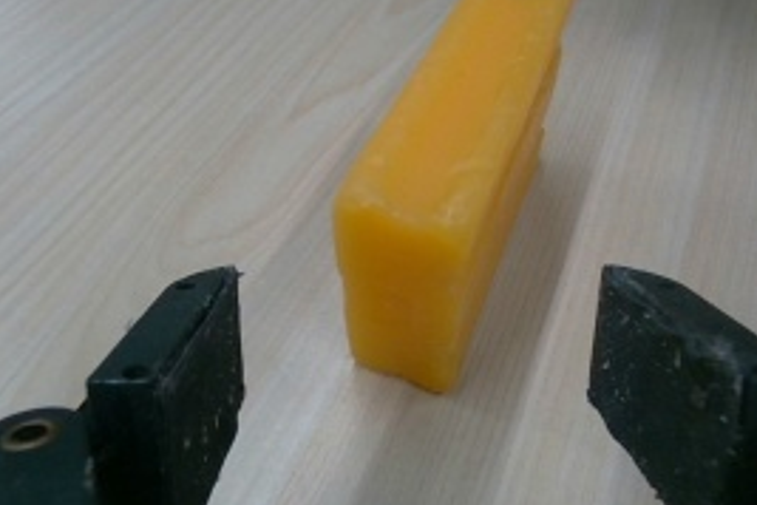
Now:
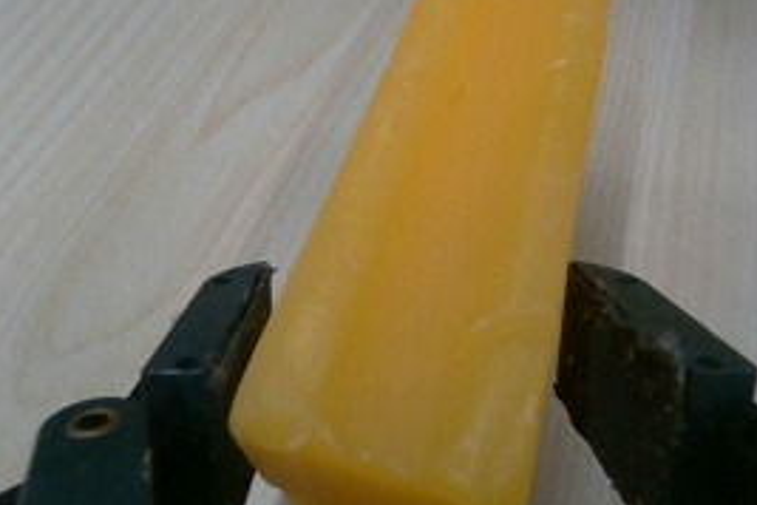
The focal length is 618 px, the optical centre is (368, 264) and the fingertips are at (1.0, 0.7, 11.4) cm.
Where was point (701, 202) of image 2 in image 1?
[640, 188]
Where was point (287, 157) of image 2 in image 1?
[349, 137]
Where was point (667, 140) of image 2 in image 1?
[622, 146]
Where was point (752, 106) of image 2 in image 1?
[689, 129]
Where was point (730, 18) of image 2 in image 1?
[683, 69]
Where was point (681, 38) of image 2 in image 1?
[645, 80]
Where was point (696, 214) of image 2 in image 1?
[635, 194]
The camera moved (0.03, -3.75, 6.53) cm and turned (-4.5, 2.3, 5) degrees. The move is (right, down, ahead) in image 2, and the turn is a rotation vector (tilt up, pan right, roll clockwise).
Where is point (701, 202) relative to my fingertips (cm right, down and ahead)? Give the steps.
Match in image 1: (640, 188)
Lens distortion: small
With the camera's turn undone = (640, 188) rotated by (4.5, -2.3, -5) degrees = (605, 117)
Parallax in x = 605 - 701 = -96 px
Pixels from centre = 605 - 368 = 237 px
Depth = (focal length · move right - pixels from centre · move ahead) / parallax = (618 · 0.03 - 237 · 6.53) / (-96) = (18.54 - 1547.61) / (-96) = -1529.07 / (-96) = 15.9 cm
Right of the camera = (x - centre x) · depth / focal length = (701 - 368) · 15.9 / 618 = 8.6 cm
Down from the camera = (y - centre y) · depth / focal length = (202 - 264) · 15.9 / 618 = -1.6 cm
Offset = (right, down, depth) - fingertips = (8.6, -1.6, 15.9) - (1.0, 0.7, 11.4) = (7.6, -2.3, 4.5) cm
Between the fingers? no
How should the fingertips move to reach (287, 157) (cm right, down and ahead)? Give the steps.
Match in image 1: (349, 137)
Lens distortion: small
With the camera's turn undone = (349, 137) rotated by (4.5, -2.3, -5) degrees = (310, 88)
Parallax in y = 88 - 157 = -69 px
Pixels from centre = 88 - 264 = -176 px
Depth = (focal length · move down - pixels from centre · move ahead) / parallax = (618 · (-3.75) - (-176) · 6.53) / (-69) = (-2317.5 - (-1149.28)) / (-69) = -1168.22 / (-69) = 16.9 cm
Right of the camera = (x - centre x) · depth / focal length = (287 - 368) · 16.9 / 618 = -2.2 cm
Down from the camera = (y - centre y) · depth / focal length = (157 - 264) · 16.9 / 618 = -2.9 cm
Offset = (right, down, depth) - fingertips = (-2.2, -2.9, 16.9) - (1.0, 0.7, 11.4) = (-3.2, -3.6, 5.5) cm
Between the fingers? no
